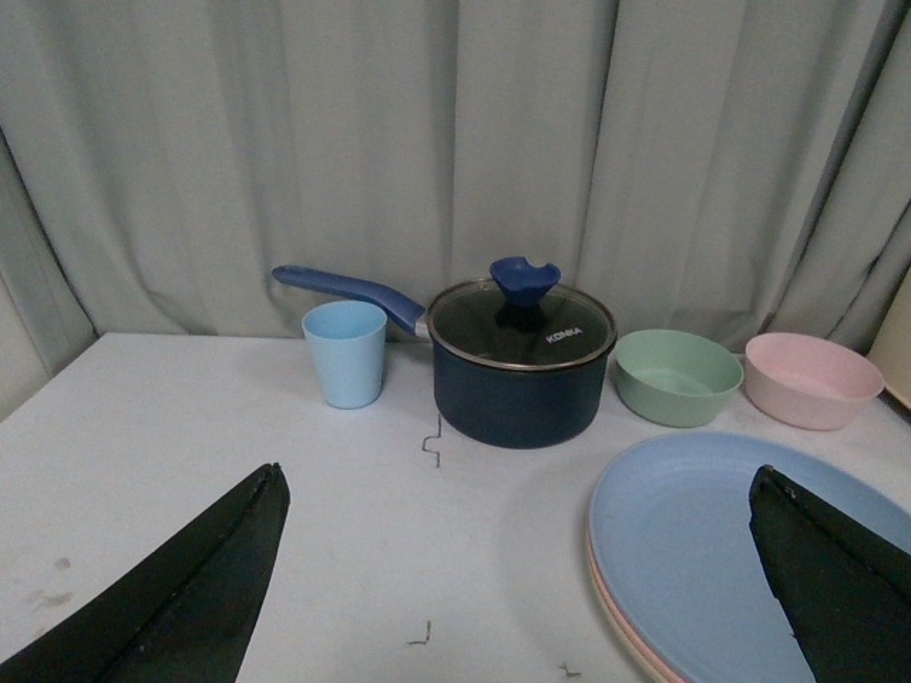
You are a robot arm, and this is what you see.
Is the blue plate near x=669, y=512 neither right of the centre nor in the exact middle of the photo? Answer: no
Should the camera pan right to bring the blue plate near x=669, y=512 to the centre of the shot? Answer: yes
